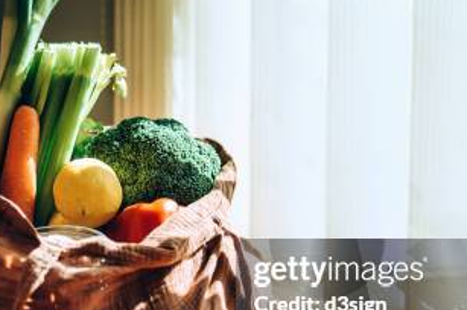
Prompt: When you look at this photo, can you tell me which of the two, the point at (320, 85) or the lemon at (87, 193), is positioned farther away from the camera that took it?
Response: The point at (320, 85), by depth.

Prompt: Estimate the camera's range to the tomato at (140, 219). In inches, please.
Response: Somewhere near 61.1in.

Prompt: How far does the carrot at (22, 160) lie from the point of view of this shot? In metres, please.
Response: Approximately 1.580m.

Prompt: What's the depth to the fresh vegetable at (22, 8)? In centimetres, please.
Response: It's about 161.5cm away.

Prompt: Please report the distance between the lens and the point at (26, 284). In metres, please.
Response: Close to 1.413m.

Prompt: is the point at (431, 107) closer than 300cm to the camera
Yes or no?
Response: Yes

